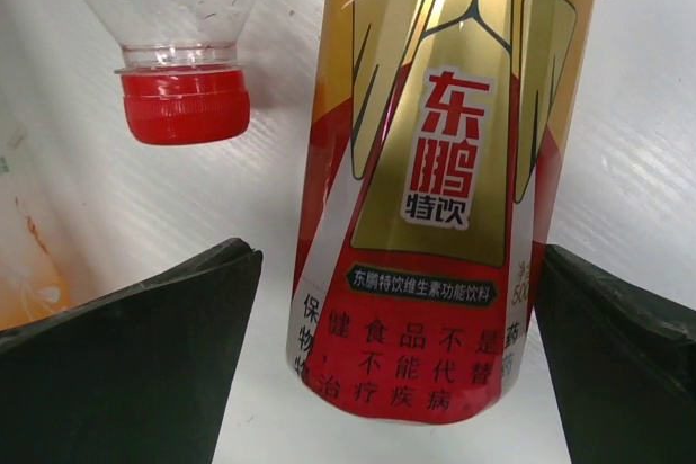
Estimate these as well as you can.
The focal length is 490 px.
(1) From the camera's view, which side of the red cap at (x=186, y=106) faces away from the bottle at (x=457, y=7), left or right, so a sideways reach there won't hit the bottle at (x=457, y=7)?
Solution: Left.
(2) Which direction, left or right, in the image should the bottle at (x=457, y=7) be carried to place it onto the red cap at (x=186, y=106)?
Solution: Left.
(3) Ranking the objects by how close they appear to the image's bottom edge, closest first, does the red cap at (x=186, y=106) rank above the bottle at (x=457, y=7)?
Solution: Yes.
